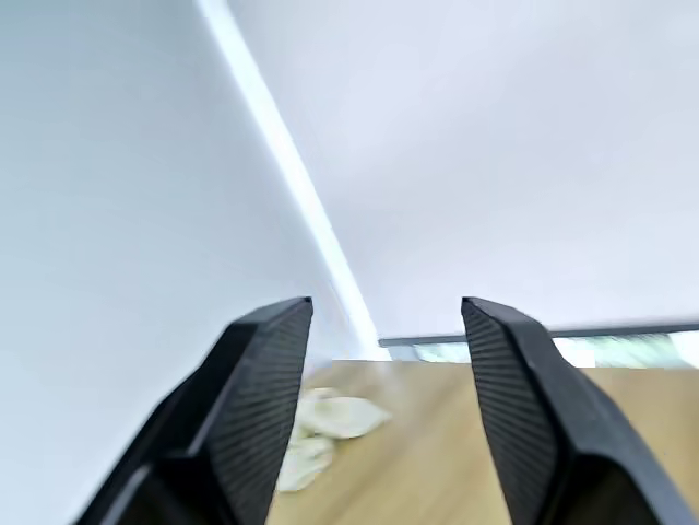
Please report the distance between the lens and the pale crumpled cloth seen at (327,421). 590 millimeters or so.
How far into the scene is point (286,431), counting from the camera? 85 millimeters, roughly.
Taking point (351,466) as the closer one, how much farther is point (359,422)? Depth difference is 78 millimeters.
Is point (674,315) nearer than 400 millimeters to the camera or not? no
Do you think point (350,420) or point (441,500) is closer to the camera? Point (441,500) sits closer.
Point (249,412) — depth? Roughly 66 millimeters.
Roughly how far is the pale crumpled cloth seen at (327,421) from point (249,412) in the actual scene? Best guess: 570 millimeters.
